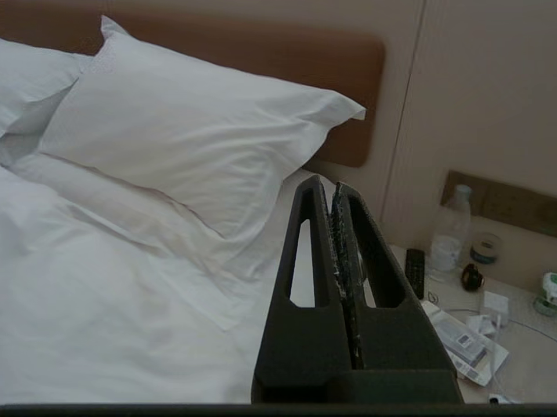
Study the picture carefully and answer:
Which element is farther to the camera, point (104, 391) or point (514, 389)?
point (514, 389)

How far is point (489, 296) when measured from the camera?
77.9cm

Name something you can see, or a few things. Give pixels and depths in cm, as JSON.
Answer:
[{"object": "pillows", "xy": [180, 144], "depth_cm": 80.1}]

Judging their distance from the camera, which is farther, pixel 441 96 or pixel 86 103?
pixel 86 103

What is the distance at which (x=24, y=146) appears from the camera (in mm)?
1066

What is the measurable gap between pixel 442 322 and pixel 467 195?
0.264 metres

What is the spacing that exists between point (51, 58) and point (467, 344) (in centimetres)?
134.5

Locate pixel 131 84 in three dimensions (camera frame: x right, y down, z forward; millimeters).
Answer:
(-350, -297, 923)

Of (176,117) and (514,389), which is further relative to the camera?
(176,117)

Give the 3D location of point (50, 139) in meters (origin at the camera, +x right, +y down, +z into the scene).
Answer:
(-0.609, -0.184, 1.044)

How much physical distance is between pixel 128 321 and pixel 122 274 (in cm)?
9.6

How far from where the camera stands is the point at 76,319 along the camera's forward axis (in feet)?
1.660

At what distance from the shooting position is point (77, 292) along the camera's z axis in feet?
1.758

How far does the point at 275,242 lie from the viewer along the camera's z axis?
2.529ft

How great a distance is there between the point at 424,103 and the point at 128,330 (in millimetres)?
658

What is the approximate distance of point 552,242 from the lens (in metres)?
0.724

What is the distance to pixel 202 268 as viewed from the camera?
2.370ft

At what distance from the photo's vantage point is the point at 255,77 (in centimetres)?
83.8
